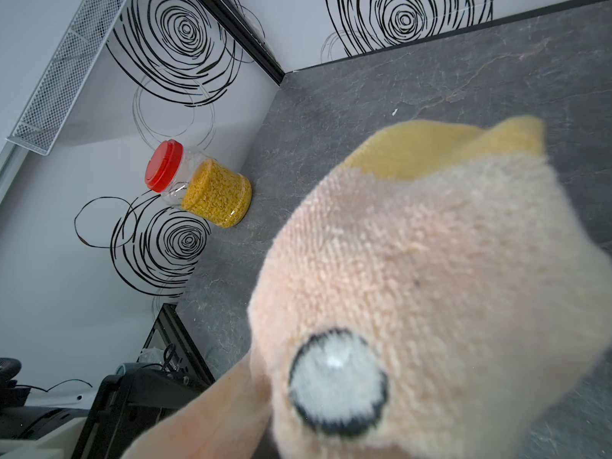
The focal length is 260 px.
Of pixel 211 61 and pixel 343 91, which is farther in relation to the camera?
pixel 211 61

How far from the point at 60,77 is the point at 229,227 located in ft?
1.319

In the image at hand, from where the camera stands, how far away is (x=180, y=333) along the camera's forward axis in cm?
65.5

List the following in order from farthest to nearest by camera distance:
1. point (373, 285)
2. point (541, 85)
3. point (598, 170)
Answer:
point (541, 85) → point (598, 170) → point (373, 285)

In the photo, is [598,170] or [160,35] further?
[160,35]

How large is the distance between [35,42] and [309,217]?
0.733 metres

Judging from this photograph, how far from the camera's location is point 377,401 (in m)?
0.051

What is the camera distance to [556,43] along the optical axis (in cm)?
30.3

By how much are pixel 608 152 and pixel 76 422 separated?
1.652 feet

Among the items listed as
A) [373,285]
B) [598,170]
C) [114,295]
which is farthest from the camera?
[114,295]

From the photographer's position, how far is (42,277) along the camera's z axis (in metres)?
0.594

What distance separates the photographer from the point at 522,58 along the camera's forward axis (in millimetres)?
326

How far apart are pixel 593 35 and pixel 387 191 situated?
43.8 centimetres

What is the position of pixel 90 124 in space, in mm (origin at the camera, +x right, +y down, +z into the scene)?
(-462, -212, 582)

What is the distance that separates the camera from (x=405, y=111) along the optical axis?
1.402 ft

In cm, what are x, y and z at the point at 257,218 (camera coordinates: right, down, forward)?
(-11.1, -2.3, 61.0)

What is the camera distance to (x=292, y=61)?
2.422 ft

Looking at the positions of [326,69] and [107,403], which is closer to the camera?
[107,403]

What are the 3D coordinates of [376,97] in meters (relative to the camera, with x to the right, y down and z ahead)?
(0.136, -0.236, 0.483)

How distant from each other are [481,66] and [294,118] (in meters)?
0.408

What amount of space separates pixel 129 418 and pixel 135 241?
1.948 ft

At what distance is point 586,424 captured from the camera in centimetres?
20.1

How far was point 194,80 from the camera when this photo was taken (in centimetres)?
68.5
